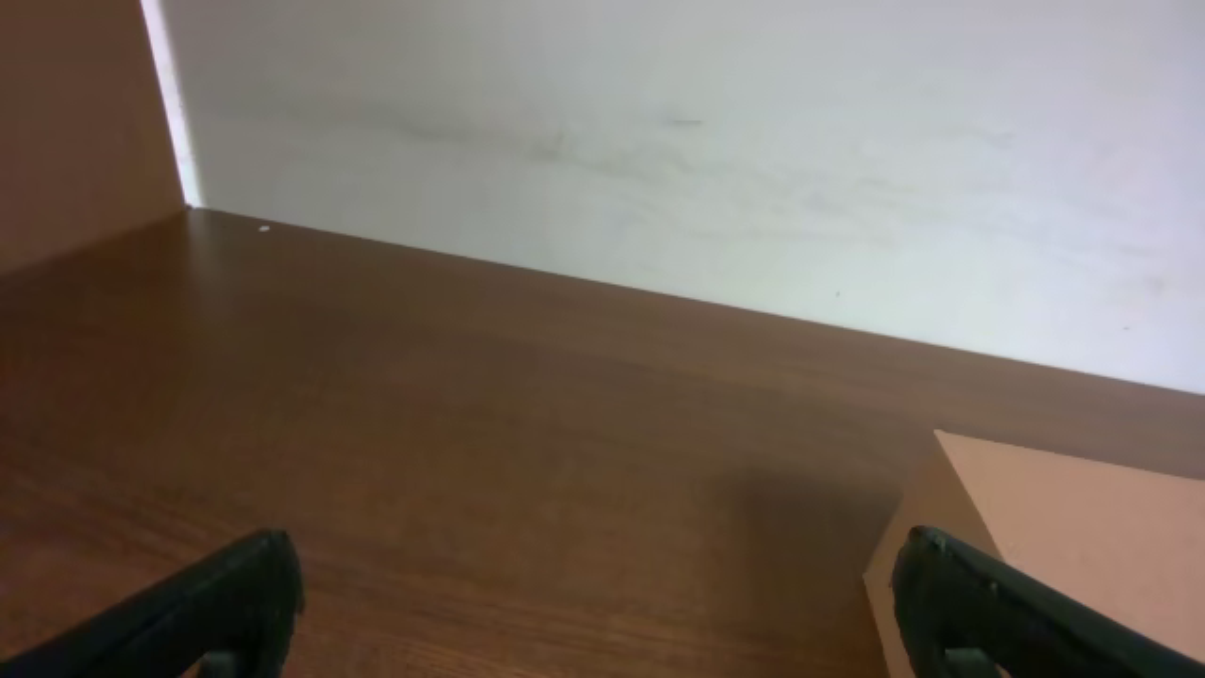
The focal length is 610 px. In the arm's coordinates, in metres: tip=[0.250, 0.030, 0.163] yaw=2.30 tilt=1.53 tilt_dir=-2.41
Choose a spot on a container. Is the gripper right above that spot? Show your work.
Container: pixel (1055, 548)
Where the gripper would land: below the picture
Gap right in the picture: about 0.183 m
Gap up in the picture: about 0.098 m
Picture right, in the arm's axes = (cos(yaw), sin(yaw)) = (cos(2.30), sin(2.30)) = (-0.666, 0.746)
Picture up, in the arm's axes = (-sin(yaw), cos(yaw)) = (-0.746, -0.666)
Move = gap right * picture right + gap up * picture up = 0.183 * (-0.666, 0.746) + 0.098 * (-0.746, -0.666) = (-0.195, 0.071) m
Target = tip + move = (0.250, 0.030) + (-0.195, 0.071) = (0.055, 0.101) m
Length of the move = sqrt((-0.195)^2 + 0.071^2) = 0.208 m
Lined up (within 0.02 m)? 0.208 >= 0.02, so no
